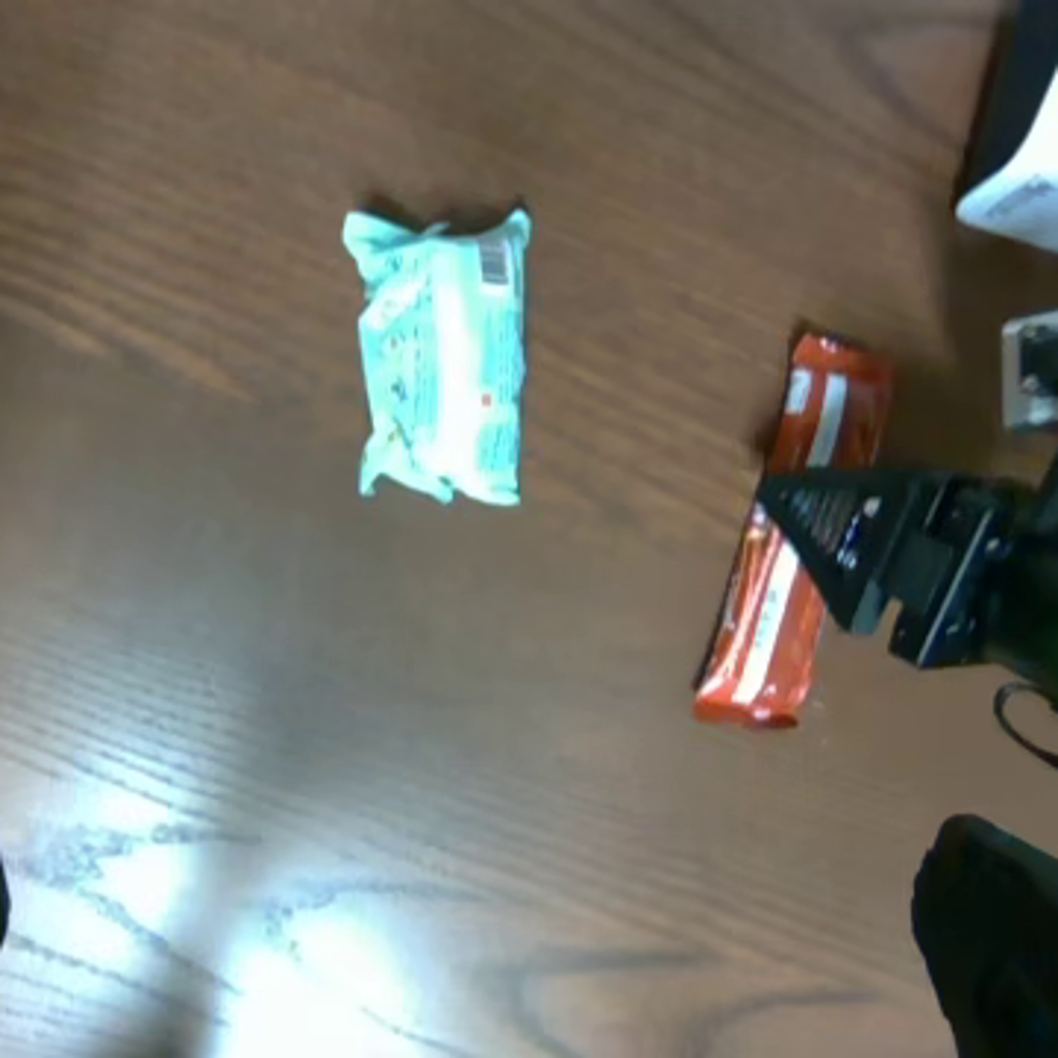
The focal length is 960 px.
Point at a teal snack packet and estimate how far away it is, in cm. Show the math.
Position in the image: (445, 283)
Edge pixels: (437, 224), (437, 498)
Span in the image = 498 − 224 = 274 px
Actual span ≈ 11.5 cm
Distance from the camera = focal length × actual span ÷ span in the image = 960 × 11.5 ÷ 274 = 40.3 cm
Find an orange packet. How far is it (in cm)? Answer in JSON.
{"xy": [839, 398], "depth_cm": 44.2}
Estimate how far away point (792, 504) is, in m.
0.386
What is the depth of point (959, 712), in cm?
45.7
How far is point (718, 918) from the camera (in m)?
0.449
